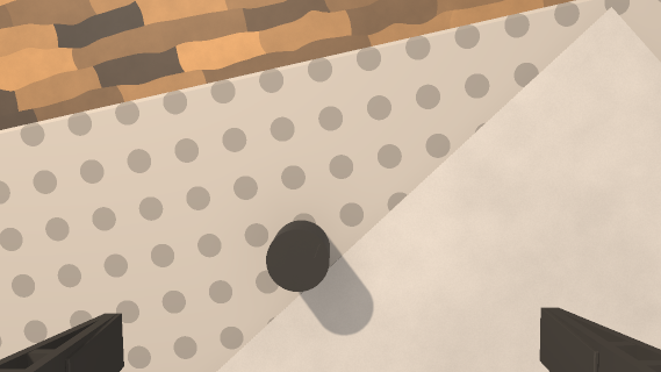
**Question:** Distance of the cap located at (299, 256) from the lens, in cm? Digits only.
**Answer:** 28.4

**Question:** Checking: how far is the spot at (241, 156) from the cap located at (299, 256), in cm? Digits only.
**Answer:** 6.5

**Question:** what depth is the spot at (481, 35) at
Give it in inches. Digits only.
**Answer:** 12.0

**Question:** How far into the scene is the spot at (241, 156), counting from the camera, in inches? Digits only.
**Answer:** 12.2

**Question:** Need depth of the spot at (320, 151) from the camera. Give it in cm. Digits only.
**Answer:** 31.0

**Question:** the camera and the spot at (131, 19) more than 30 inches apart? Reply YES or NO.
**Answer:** YES.

